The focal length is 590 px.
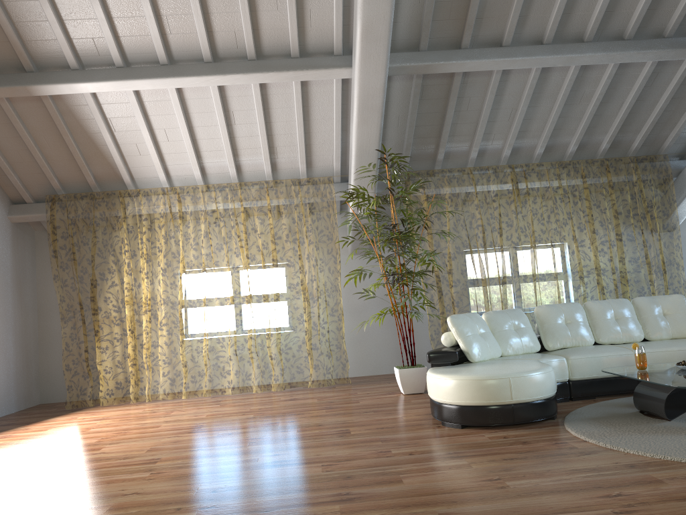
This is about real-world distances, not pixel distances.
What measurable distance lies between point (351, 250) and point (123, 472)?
4.85m

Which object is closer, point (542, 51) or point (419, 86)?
point (542, 51)

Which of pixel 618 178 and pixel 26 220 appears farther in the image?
pixel 618 178

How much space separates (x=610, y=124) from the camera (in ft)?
23.8

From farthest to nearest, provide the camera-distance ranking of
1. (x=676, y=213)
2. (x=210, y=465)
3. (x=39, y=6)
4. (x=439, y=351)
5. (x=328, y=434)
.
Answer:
(x=676, y=213)
(x=39, y=6)
(x=439, y=351)
(x=328, y=434)
(x=210, y=465)

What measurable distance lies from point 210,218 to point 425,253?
405 inches

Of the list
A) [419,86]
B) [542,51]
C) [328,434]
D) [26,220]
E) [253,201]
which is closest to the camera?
[328,434]

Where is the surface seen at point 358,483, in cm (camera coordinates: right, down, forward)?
(8, 116, 304)

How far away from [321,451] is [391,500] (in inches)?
45.3

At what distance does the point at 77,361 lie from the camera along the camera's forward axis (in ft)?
52.3

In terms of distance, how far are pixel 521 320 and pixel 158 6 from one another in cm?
434

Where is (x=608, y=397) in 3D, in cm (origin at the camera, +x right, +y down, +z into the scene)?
(220, 116, 492)

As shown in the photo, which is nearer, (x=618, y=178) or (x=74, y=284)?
(x=618, y=178)

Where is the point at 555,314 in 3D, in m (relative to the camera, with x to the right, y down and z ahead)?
(1.95, 0.52, 5.45)

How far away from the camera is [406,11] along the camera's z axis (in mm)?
5644

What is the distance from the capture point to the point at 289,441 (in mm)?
4205

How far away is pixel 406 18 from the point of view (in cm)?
571

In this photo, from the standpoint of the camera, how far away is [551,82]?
6.58m

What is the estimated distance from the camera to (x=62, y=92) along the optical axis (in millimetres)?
5747

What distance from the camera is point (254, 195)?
14.5 metres

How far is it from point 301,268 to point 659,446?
57.2ft

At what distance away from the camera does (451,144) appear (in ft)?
24.0

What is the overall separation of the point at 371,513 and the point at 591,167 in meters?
11.6
